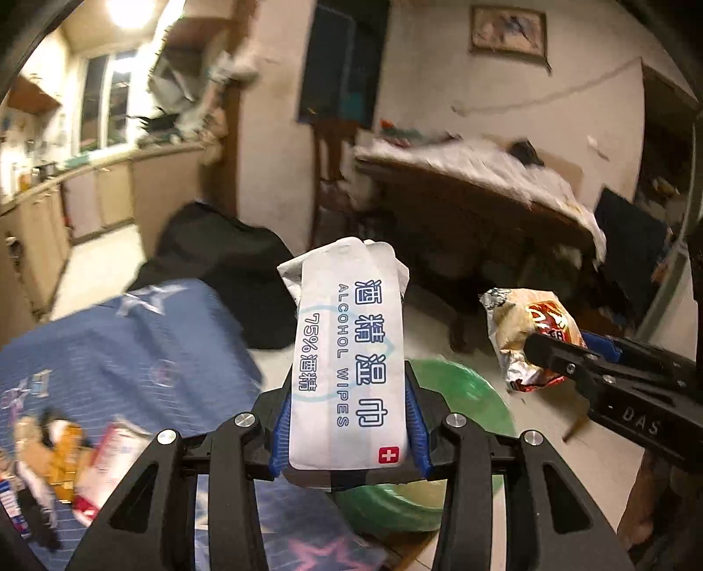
What's the camera's distance to the spot at pixel [486, 98]? Tell me briefly.
I'd say 49.1 in.
What's the camera's distance to the spot at pixel [541, 263]? Tell me briefly.
I'd say 45.5 in.
What's the camera's distance to the spot at pixel [465, 340]? Tell me briefly.
I'd say 47.2 in.
What's the camera's distance to the spot at pixel [538, 198]? Tell me briefly.
I'd say 24.7 in.
What's the camera's distance to the spot at pixel [507, 349]? Tell me briefly.
I'd say 5.7 in.
